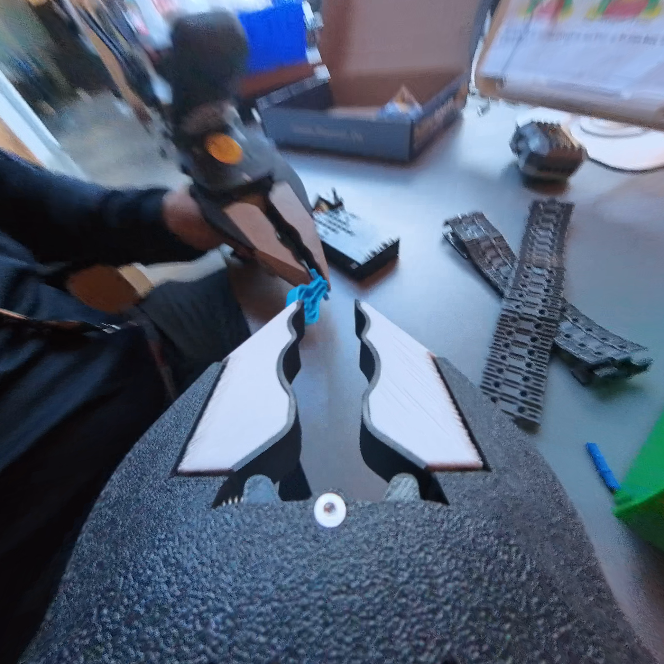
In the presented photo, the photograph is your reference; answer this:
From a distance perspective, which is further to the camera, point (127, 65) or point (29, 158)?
point (127, 65)

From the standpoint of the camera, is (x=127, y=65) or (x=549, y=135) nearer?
(x=549, y=135)

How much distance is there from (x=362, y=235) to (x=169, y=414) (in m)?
0.260

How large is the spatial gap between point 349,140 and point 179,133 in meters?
0.325

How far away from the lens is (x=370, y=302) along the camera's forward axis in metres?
0.265

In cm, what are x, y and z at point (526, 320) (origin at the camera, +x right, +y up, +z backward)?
(14.9, 0.9, -21.3)

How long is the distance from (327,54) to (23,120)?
4.934 metres

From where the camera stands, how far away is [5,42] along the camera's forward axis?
351.7 centimetres

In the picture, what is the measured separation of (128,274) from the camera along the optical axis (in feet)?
3.105

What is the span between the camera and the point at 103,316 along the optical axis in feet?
1.101

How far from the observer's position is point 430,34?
50.1 cm

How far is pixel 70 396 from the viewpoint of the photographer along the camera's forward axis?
0.242 meters

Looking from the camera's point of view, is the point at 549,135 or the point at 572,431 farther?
the point at 549,135

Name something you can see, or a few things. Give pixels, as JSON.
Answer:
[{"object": "blue strip", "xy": [309, 296]}]

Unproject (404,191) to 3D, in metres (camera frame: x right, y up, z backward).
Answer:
(0.099, 0.192, -0.380)

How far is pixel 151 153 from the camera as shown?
2973 millimetres

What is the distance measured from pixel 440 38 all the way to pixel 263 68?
16.28 inches

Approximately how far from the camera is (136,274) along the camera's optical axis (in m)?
1.013
